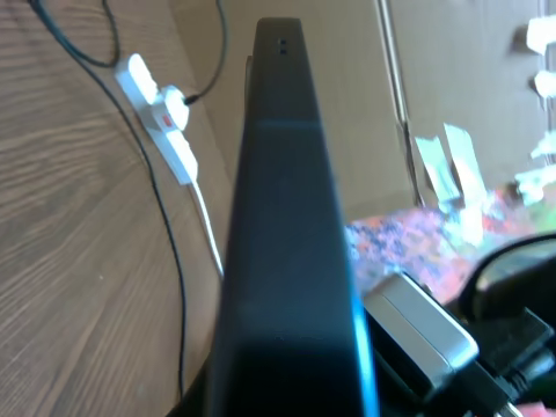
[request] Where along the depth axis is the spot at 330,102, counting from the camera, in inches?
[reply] roughly 34.3 inches
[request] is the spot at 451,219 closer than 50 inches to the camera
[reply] yes
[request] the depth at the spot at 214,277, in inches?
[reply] roughly 25.8 inches
